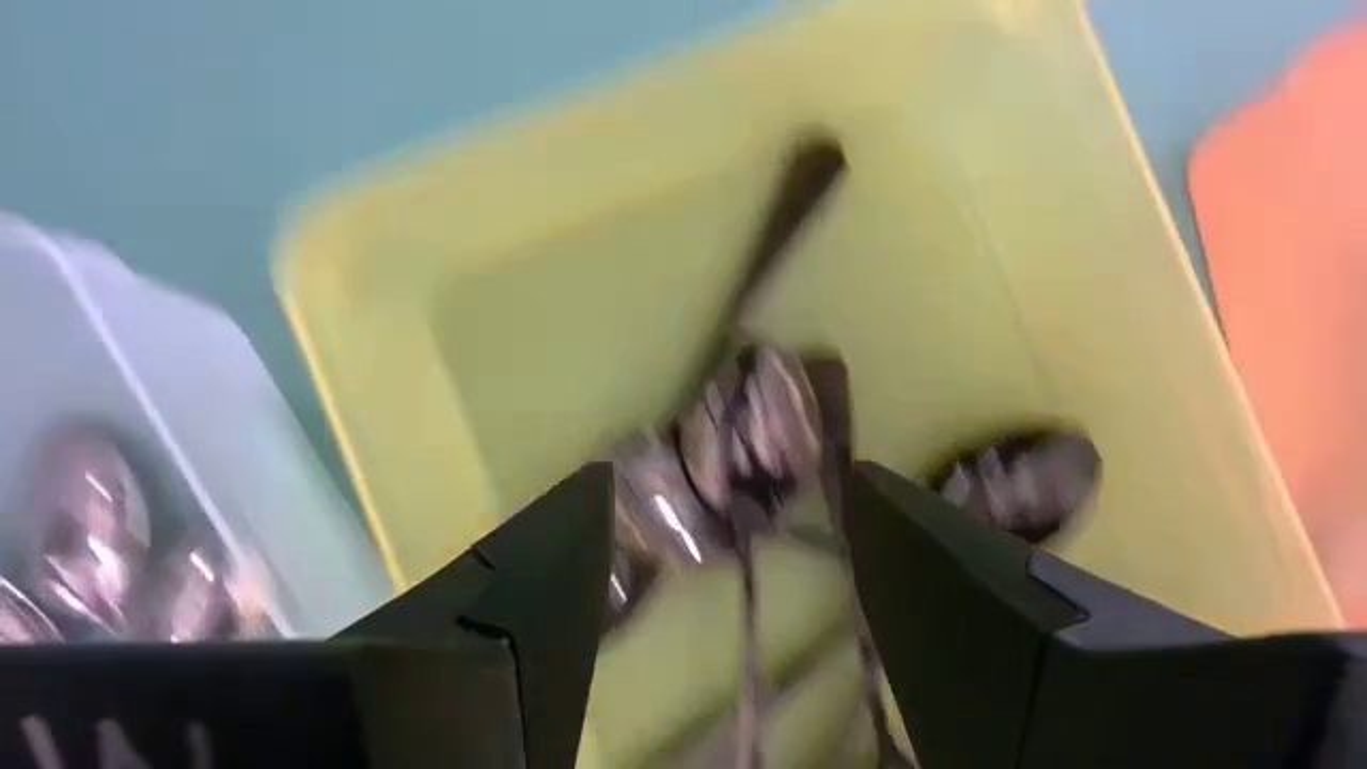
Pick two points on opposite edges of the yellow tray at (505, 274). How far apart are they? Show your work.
True size ≈ 19.8 cm
Edge pixels: (291, 316), (1210, 316)
Size in the image = 1210 − 291 = 919 px
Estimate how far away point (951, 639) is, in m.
0.076
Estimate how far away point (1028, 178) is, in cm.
18.5
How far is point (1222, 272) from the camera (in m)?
0.208
